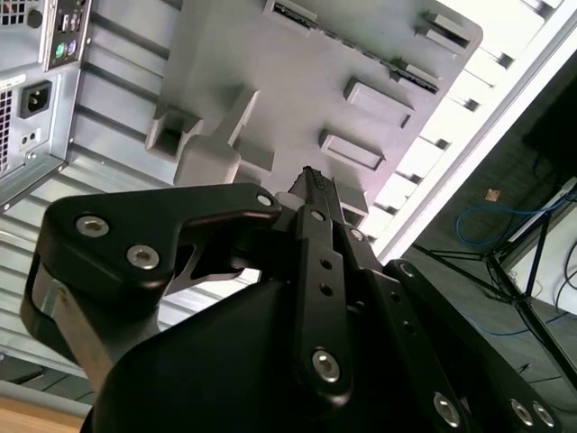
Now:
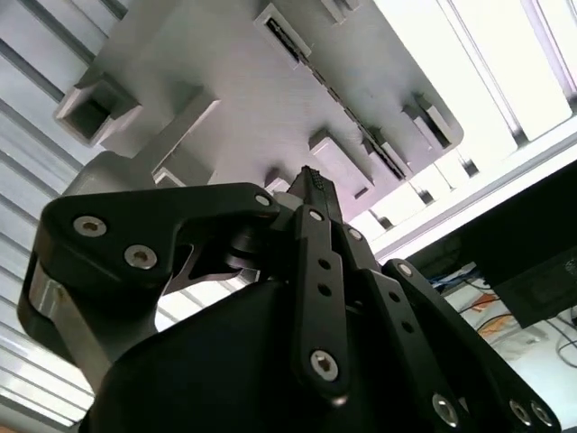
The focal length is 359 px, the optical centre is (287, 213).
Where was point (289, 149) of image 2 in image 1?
[329, 108]
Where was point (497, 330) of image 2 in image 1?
out of view
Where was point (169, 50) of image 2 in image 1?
[209, 66]
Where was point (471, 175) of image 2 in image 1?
[507, 66]
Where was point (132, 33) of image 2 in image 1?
[178, 65]
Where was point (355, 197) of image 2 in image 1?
[402, 126]
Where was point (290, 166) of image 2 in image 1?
[336, 122]
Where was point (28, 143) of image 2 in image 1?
[133, 183]
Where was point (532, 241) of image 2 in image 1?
out of view
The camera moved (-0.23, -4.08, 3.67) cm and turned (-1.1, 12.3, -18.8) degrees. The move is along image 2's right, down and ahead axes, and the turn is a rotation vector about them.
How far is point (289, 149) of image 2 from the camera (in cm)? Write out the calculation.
In image 1: (329, 108)
Lens distortion: small
With the camera's turn undone = (329, 108) rotated by (1.1, -12.3, 18.8) degrees = (286, 108)
Disparity in y = 108 − 149 = -41 px
Pixels from centre = 108 − 213 = -105 px
Depth = (focal length × move down − pixels from centre × move ahead) / disparity = (359 × (-4.08) − (-105) × 3.67) / (-41) = (-1464.72 − (-385.35)) / (-41) = -1079.37 / (-41) = 26.3 cm
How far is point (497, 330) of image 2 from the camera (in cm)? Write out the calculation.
In image 1: out of view, so can't triangulate
Depth by eye ≈ 137.3 cm
